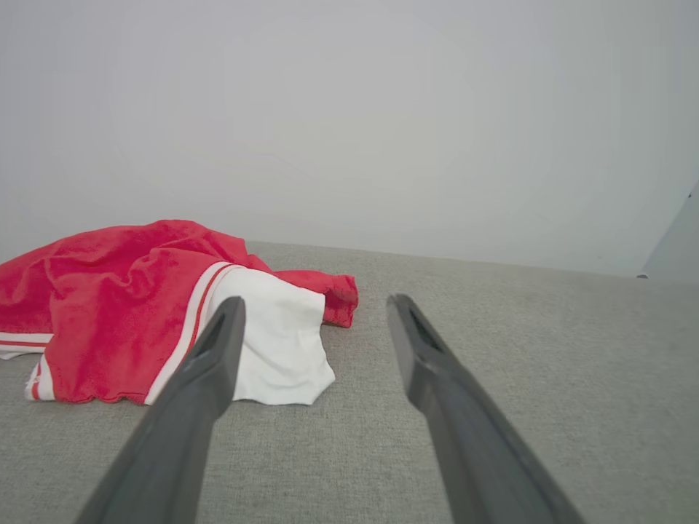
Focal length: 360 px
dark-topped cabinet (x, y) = Can't see any dark-topped cabinet.
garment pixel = [130, 312]
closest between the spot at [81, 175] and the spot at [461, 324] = The spot at [461, 324].
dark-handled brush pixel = No dark-handled brush in view.
